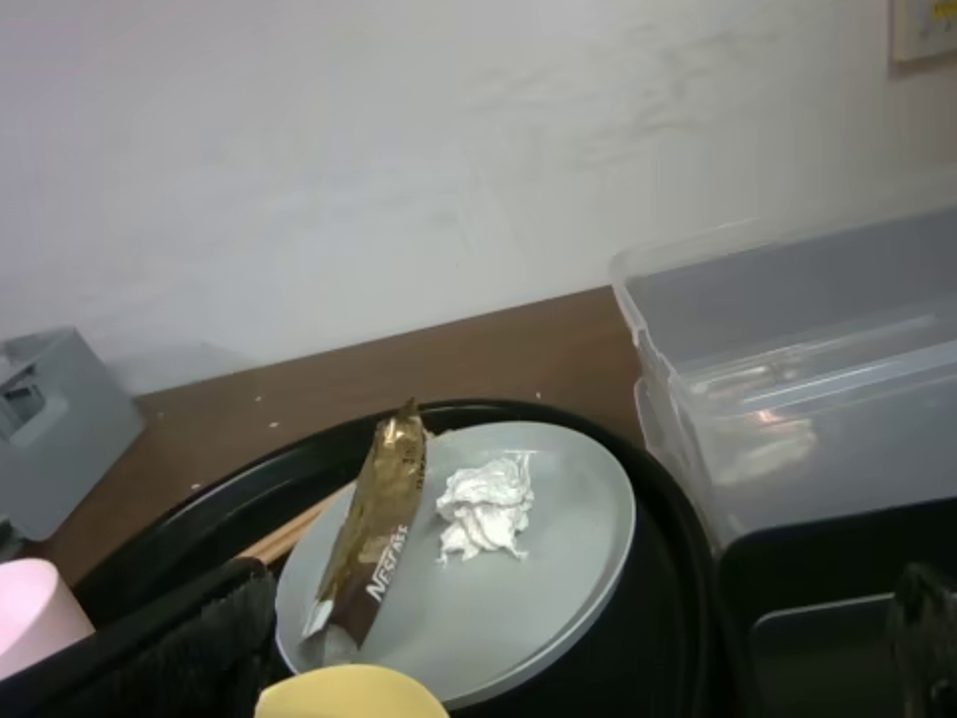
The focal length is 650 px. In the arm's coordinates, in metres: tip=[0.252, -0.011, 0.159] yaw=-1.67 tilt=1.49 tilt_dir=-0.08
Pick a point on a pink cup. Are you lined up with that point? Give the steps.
Pink cup: pixel (14, 615)
Going straight down, the gripper lands: below the image
Gap right in the image ≈ -0.260 m
Gap up in the image ≈ 0.113 m
Image right, in the arm's axes = (cos(yaw), sin(yaw)) = (cos(-1.67), sin(-1.67)) = (-0.099, -0.995)
Image up, in the arm's axes = (-sin(yaw), cos(yaw)) = (0.995, -0.099)
Move = gap right × image right + gap up × image up = -0.260 × (-0.099, -0.995) + 0.113 × (0.995, -0.099) = (0.138, 0.248) m
New position = tip + move = (0.252, -0.011) + (0.138, 0.248) = (0.390, 0.237) m
Length of the move = √(0.138² + 0.248²) = 0.284 m
Lined up (within 0.02 m)? 0.284 ≥ 0.02, so no
